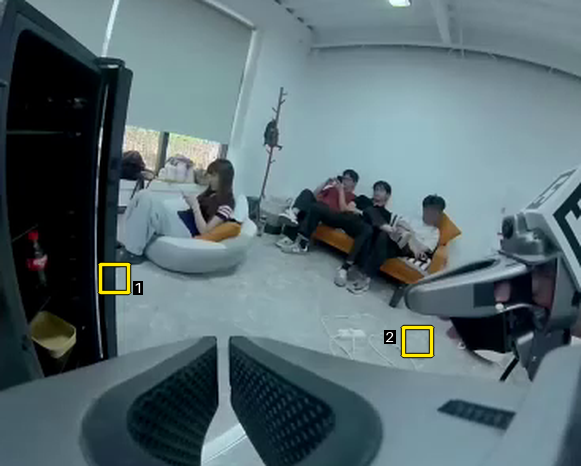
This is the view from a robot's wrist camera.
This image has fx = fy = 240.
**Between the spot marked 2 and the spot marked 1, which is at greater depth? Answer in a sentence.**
It would be the spot marked 2.

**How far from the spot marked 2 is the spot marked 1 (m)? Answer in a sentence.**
That's roughly 1.88 m.

